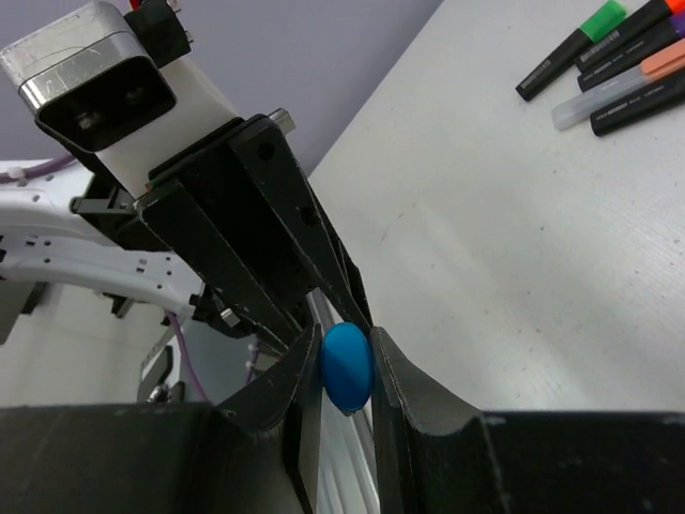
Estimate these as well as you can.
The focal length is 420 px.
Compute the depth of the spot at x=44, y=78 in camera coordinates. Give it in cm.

12.8 centimetres

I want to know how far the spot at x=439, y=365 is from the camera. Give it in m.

0.392 metres

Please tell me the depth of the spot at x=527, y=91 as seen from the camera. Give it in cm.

41.8 centimetres

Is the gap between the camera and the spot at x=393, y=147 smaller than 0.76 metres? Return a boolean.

true

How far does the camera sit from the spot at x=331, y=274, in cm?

18.4 centimetres

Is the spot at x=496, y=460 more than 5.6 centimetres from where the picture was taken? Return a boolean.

false

